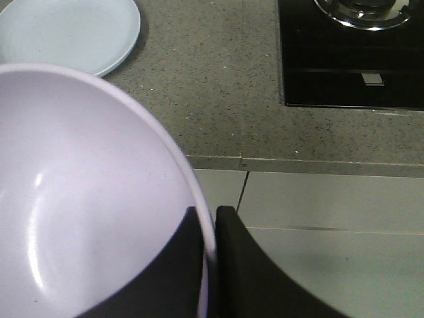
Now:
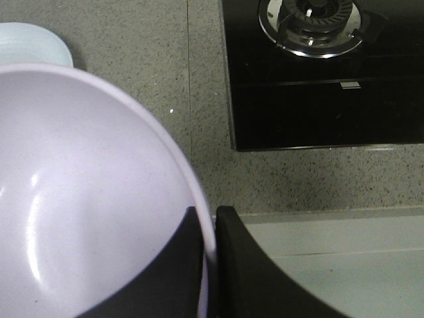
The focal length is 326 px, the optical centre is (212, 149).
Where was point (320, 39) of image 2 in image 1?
[369, 13]
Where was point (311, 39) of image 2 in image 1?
[361, 12]
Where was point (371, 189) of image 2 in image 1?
[410, 147]
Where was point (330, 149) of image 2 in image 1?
[374, 110]
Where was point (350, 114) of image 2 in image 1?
[394, 82]
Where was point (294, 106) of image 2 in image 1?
[341, 71]
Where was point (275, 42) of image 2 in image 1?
[327, 14]
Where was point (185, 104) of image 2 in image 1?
[239, 62]
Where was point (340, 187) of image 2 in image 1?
[381, 144]
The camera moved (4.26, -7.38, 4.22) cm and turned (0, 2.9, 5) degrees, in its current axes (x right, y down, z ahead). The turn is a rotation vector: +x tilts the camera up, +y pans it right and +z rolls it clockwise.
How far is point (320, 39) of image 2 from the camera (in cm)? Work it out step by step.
Same point in image 1: (369, 13)
Lens distortion: small
Corrected for the turn = (369, 13) rotated by (0, -2.9, -5) degrees = (337, 4)
Shift in y = 4 − 39 = -35 px
Pixels from centre = 4 − 149 = -145 px
Depth = (focal length × move down − pixels from centre × move ahead) ÷ shift = (326 × (-7.38) − (-145) × 4.22) ÷ (-35) = (-2405.88 − (-611.9)) ÷ (-35) = -1793.98 ÷ (-35) = 51.3 cm
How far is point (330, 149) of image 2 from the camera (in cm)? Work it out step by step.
Same point in image 1: (374, 110)
Lens distortion: small
Corrected for the turn = (374, 110) rotated by (0, -2.9, -5) degrees = (350, 98)
Shift in y = 98 − 149 = -51 px
Pixels from centre = 98 − 149 = -51 px
Depth = (focal length × move down − pixels from centre × move ahead) ÷ shift = (326 × (-7.38) − (-51) × 4.22) ÷ (-51) = (-2405.88 − (-215.22)) ÷ (-51) = -2190.66 ÷ (-51) = 43.0 cm
